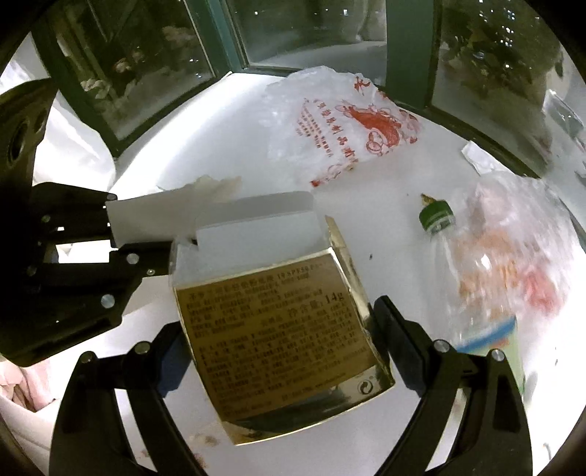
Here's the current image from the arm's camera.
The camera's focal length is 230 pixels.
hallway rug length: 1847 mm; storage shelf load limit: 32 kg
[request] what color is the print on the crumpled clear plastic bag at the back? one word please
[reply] red
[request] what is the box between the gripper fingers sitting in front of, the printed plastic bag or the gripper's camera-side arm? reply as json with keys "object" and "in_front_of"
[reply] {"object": "box", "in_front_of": "printed plastic bag"}
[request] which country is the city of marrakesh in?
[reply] morocco
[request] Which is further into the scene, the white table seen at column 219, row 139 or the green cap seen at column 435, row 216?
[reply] The white table.
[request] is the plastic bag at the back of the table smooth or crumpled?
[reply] crumpled up
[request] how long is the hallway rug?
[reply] the hallway rug is 1847 mm long.
